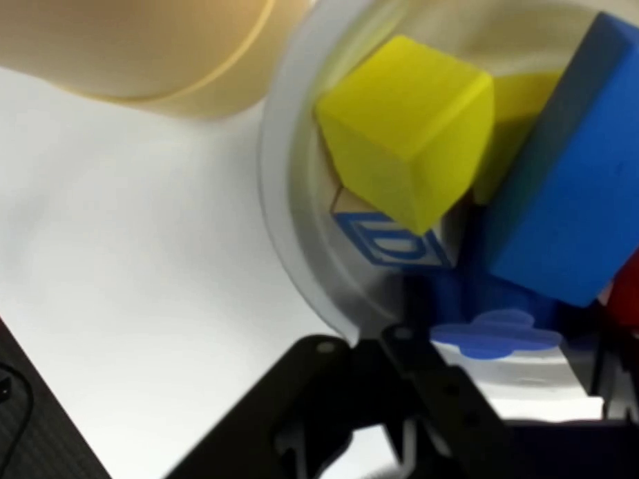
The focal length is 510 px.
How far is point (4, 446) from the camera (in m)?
1.16
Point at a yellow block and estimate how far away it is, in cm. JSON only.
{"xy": [406, 113], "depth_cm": 12.0}
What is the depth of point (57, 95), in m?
0.20
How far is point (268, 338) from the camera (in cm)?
21.4
